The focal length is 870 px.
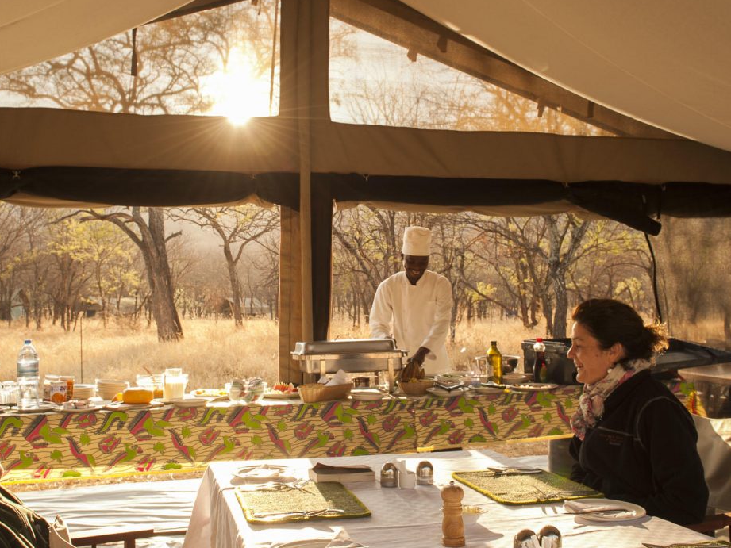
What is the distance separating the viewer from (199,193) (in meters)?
4.64

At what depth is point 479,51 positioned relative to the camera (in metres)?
5.32

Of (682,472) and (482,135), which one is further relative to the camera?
(482,135)

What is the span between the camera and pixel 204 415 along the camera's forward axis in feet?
13.1

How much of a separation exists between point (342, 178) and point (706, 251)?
2386 millimetres

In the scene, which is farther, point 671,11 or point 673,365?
point 673,365

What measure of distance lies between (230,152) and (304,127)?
441mm

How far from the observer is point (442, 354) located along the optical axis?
5081mm

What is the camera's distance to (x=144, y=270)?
547cm

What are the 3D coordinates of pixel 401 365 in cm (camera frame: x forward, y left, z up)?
(458, -19, -48)

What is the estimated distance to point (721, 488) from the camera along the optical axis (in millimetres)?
2642

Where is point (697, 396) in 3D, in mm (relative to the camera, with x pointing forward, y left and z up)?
(4785, -1820, -675)

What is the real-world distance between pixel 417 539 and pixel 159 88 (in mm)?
3525

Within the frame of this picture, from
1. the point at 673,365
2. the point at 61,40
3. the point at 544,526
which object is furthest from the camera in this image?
the point at 673,365

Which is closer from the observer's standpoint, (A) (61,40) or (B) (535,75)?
(A) (61,40)

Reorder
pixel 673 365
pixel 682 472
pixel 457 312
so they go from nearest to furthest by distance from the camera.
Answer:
pixel 682 472
pixel 673 365
pixel 457 312

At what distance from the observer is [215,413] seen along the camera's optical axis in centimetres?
400

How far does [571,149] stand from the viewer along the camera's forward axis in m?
5.29

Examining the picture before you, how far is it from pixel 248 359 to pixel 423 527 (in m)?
3.75

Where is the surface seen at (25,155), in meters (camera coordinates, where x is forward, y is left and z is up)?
(4.46, 1.76, 0.61)

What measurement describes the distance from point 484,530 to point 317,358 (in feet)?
7.98

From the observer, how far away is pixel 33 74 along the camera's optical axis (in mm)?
4547

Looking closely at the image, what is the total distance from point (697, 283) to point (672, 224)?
1.32 ft
